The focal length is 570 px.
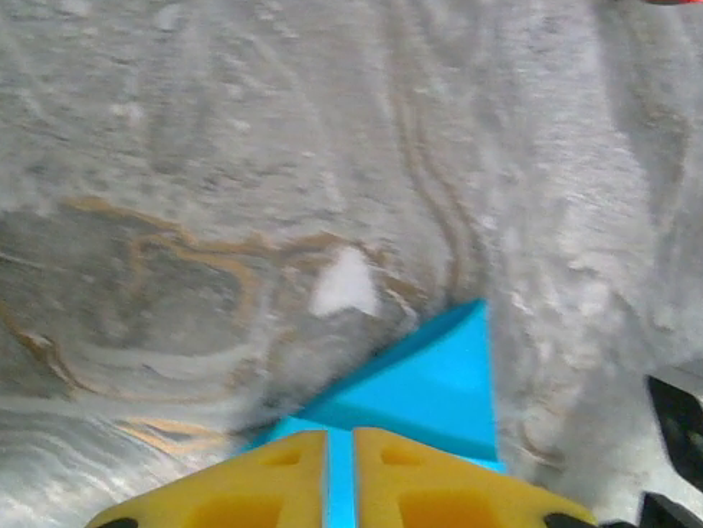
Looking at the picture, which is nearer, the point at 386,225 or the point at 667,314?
the point at 386,225

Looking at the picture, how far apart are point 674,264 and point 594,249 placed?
0.278 feet

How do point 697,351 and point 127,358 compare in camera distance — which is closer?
point 127,358

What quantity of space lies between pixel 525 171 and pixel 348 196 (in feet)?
0.24

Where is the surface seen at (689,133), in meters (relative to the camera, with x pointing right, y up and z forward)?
(0.156, 0.061, 0.264)

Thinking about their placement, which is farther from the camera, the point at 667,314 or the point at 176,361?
the point at 667,314

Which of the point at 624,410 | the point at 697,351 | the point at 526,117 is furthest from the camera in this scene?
the point at 697,351

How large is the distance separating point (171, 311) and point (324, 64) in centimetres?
6.3

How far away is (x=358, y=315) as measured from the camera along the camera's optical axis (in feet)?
0.47

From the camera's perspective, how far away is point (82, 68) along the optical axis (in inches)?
3.62

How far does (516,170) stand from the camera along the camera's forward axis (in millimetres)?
179

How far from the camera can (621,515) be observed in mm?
291

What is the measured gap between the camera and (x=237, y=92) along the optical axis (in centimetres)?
11.2

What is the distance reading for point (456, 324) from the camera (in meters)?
0.16

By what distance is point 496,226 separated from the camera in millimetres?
177

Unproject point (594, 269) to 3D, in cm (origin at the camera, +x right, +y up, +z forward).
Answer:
(9.6, -0.2, 22.6)

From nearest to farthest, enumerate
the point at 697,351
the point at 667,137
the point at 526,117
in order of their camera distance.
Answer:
the point at 526,117, the point at 667,137, the point at 697,351

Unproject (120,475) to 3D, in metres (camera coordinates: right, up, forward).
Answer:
(-0.046, -0.042, 0.110)

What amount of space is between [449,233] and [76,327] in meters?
0.10

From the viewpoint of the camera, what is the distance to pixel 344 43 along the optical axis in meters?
0.13

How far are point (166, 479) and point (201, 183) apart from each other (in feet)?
0.20

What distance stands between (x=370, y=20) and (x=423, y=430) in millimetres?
111

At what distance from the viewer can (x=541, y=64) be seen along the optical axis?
178 mm
